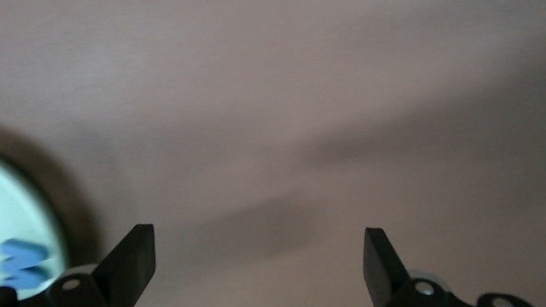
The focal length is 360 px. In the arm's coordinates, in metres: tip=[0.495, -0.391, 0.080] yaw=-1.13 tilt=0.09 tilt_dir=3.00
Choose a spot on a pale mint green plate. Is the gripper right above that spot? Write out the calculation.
Pale mint green plate: pixel (20, 217)
Where the gripper would land: (273, 179)
Gap right in the image ≈ -0.186 m
Gap up in the image ≈ -0.025 m
Image right, in the arm's axes = (cos(yaw), sin(yaw)) = (cos(-1.13), sin(-1.13)) = (0.427, -0.904)
Image up, in the arm's axes = (-sin(yaw), cos(yaw)) = (0.904, 0.427)
Move = gap right · image right + gap up · image up = -0.186 · (0.427, -0.904) + (-0.025) · (0.904, 0.427) = (-0.102, 0.157) m
Target = tip + move = (0.495, -0.391) + (-0.102, 0.157) = (0.393, -0.234) m
Distance to move = √((-0.102)² + 0.157²) = 0.187 m
Lined up (within 0.02 m)? 0.187 ≥ 0.02, so no
